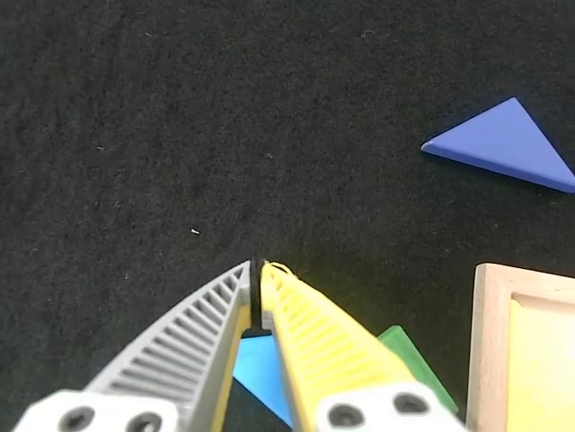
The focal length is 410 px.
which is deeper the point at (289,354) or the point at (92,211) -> the point at (92,211)
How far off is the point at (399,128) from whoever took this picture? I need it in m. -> about 0.181 m
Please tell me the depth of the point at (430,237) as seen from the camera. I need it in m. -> about 0.167 m
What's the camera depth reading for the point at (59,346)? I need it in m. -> about 0.150 m
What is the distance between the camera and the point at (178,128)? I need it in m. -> about 0.177 m
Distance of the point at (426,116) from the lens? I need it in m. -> about 0.183 m
